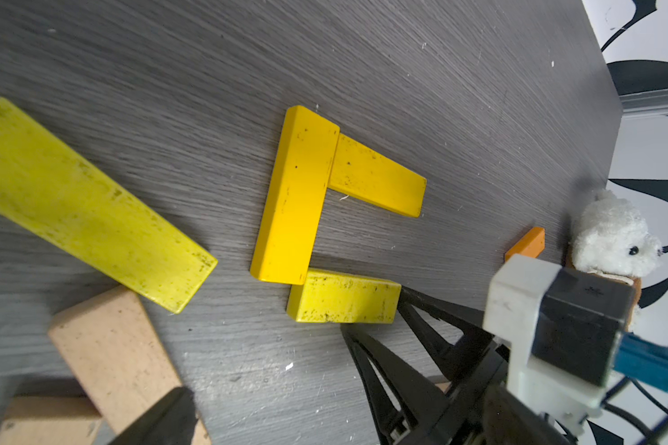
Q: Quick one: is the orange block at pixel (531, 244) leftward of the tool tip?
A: No.
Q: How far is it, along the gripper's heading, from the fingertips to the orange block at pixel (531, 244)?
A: 274 millimeters.
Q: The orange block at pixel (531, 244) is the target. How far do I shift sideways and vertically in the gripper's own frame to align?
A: Right 255 millimeters, down 94 millimeters.
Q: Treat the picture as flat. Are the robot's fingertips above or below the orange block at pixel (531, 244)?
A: Below.
